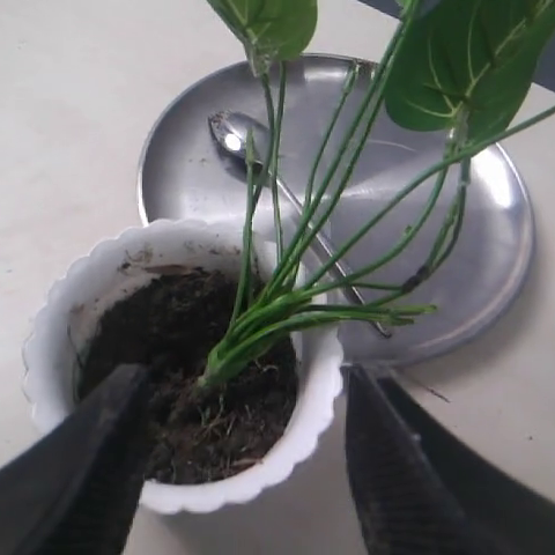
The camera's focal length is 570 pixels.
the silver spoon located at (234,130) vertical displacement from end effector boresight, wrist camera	1.5 cm up
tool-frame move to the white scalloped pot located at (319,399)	2.7 cm right / 6.0 cm down / 8.9 cm forward
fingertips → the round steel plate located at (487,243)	29.8 cm
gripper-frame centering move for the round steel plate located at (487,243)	15.5 cm right / 5.1 cm down
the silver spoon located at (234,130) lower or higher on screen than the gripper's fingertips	higher
